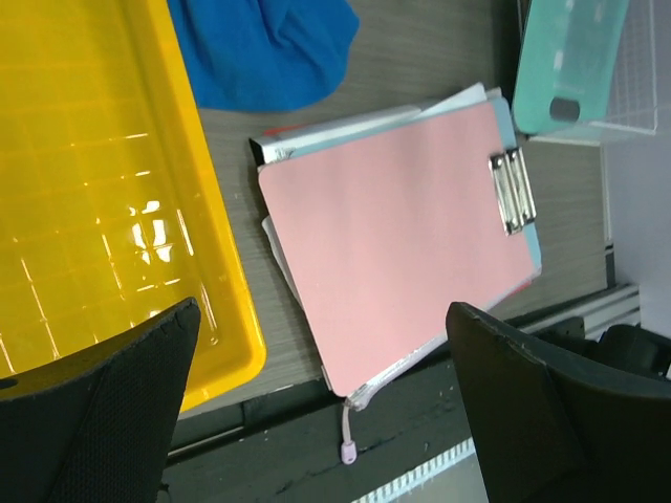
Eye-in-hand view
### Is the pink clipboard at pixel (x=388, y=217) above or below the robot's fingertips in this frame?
above

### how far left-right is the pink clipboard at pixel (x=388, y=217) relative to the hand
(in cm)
5.6 centimetres to the right

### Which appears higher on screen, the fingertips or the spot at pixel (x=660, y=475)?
the fingertips

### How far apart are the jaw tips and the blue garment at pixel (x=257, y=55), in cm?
24.5 centimetres

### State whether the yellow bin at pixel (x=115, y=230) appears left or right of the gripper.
left

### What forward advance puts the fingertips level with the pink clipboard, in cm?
20.6 centimetres

